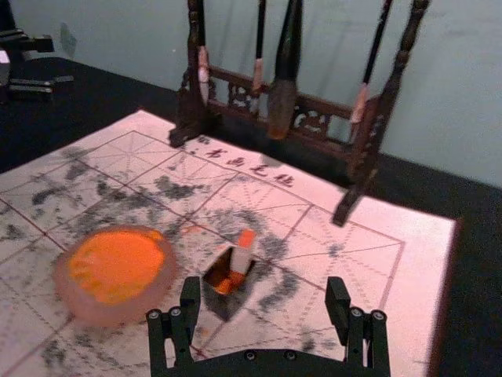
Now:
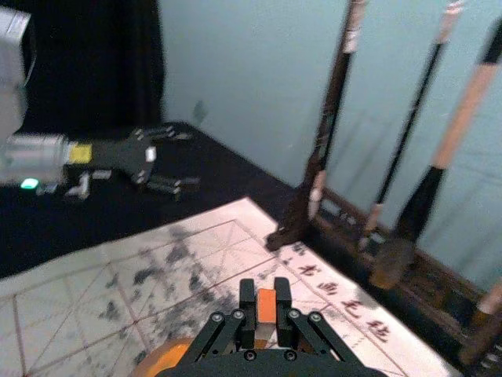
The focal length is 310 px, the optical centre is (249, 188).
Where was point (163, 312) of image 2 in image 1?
[74, 218]
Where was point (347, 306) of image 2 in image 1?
[255, 170]
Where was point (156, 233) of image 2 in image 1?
[47, 159]
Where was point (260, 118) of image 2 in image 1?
[135, 28]
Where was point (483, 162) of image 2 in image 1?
[342, 12]
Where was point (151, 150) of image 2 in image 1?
[1, 54]
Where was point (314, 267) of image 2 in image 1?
[221, 150]
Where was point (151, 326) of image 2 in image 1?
[64, 232]
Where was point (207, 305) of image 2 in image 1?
[121, 202]
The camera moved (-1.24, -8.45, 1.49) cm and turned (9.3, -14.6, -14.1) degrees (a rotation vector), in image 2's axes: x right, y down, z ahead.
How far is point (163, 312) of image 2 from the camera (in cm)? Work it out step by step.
Same point in image 1: (74, 218)
Lens distortion: small
With the camera's turn undone = (74, 218) rotated by (-9.3, 14.6, 14.1) degrees = (157, 233)
Parallax in y = 233 - 312 = -79 px
Pixels from centre = 233 - 188 = 45 px
Depth = (focal length * move down - pixels from centre * move ahead) / parallax = (310 * (-8.45) - 45 * 1.49) / (-79) = (-2619.5 - 67.05) / (-79) = -2686.55 / (-79) = 34.0 cm
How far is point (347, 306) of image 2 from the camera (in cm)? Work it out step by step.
Same point in image 1: (255, 170)
Lens distortion: small
With the camera's turn undone = (255, 170) rotated by (-9.3, 14.6, 14.1) degrees = (334, 233)
Parallax in y = 233 - 306 = -73 px
Pixels from centre = 233 - 188 = 45 px
Depth = (focal length * move down - pixels from centre * move ahead) / parallax = (310 * (-8.45) - 45 * 1.49) / (-73) = (-2619.5 - 67.05) / (-73) = -2686.55 / (-73) = 36.8 cm
